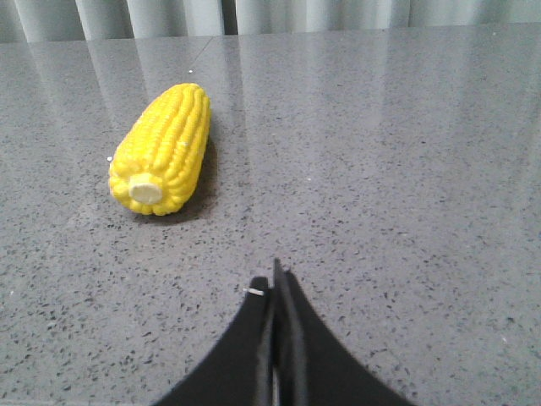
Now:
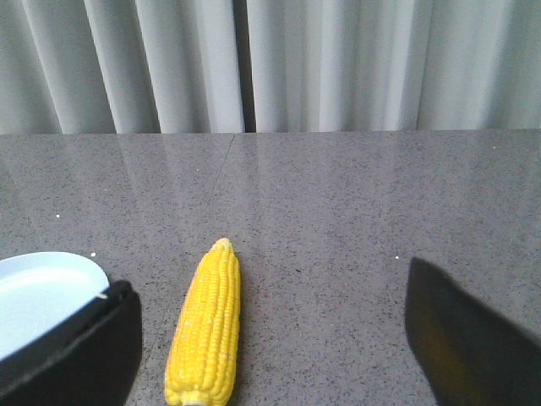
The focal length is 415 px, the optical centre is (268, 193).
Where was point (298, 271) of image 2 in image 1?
[279, 118]
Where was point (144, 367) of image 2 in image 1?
[93, 188]
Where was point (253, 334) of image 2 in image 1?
[224, 162]
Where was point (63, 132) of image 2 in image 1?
[28, 41]
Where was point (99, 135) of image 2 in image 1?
[65, 42]
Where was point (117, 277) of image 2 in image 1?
[71, 128]
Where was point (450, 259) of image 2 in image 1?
[452, 103]
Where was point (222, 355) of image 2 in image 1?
[181, 143]
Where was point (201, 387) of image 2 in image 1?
[152, 166]
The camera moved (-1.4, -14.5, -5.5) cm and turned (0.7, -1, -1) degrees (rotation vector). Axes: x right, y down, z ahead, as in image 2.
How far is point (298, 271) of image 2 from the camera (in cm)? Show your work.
Match in image 1: (279, 118)
Lens distortion: small
Corrected for the turn = (279, 118) rotated by (-0.7, 1, 1) degrees = (287, 123)
Shift in y = 123 - 271 = -148 px
Pixels from centre = 123 - 193 = -70 px
Depth = (focal length * move down - pixels from centre * move ahead) / shift = (415 * (-14.5) - (-70) * (-5.5)) / (-148) = (-6017.5 - 385) / (-148) = -6402.5 / (-148) = 43.3 cm
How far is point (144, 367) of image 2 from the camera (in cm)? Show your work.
Match in image 1: (93, 188)
Lens distortion: small
Corrected for the turn = (93, 188) rotated by (-0.7, 1, 1) degrees = (102, 190)
Shift in y = 190 - 367 = -177 px
Pixels from centre = 190 - 193 = -3 px
Depth = (focal length * move down - pixels from centre * move ahead) / shift = (415 * (-14.5) - (-3) * (-5.5)) / (-177) = (-6017.5 - 16.5) / (-177) = -6034 / (-177) = 34.1 cm
